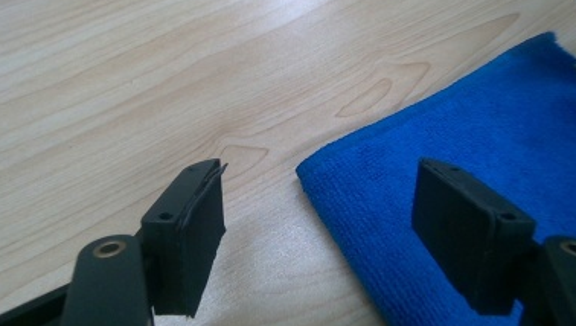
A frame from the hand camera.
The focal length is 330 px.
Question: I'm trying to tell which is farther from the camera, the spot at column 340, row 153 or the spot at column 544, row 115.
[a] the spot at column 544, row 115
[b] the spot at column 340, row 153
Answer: [a]

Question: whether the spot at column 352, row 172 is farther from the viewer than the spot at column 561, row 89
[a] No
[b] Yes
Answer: [a]

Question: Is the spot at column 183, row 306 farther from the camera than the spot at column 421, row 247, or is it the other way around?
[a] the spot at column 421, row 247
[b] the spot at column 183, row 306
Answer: [a]

